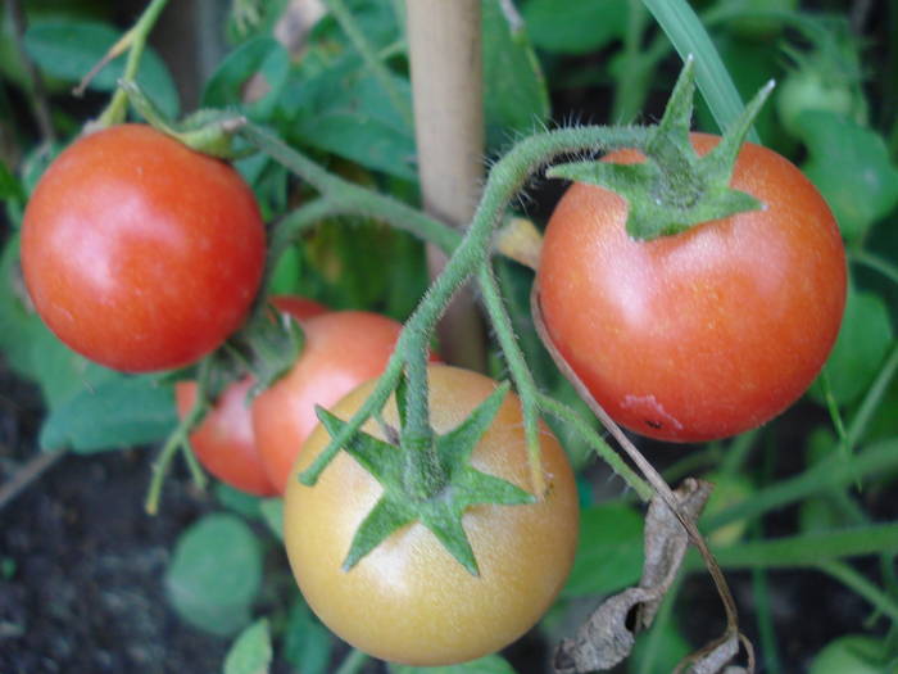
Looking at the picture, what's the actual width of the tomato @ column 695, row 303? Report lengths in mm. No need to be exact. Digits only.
40
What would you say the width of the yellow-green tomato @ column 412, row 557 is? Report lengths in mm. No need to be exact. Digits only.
40
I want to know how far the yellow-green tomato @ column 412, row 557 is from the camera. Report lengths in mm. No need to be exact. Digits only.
193
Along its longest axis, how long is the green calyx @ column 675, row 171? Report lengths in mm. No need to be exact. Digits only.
31
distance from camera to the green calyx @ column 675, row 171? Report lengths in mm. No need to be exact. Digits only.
187
